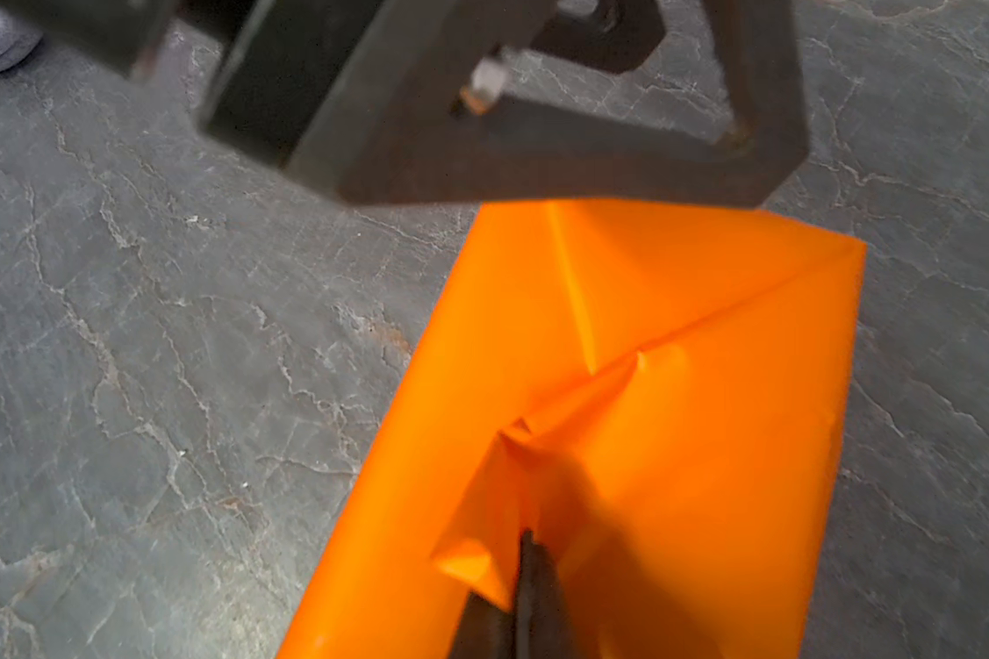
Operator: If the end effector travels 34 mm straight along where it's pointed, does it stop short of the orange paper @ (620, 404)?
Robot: Nope
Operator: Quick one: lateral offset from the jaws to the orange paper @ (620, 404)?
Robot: With respect to the gripper tips, the lateral displacement of the orange paper @ (620, 404) is 20 mm to the right.
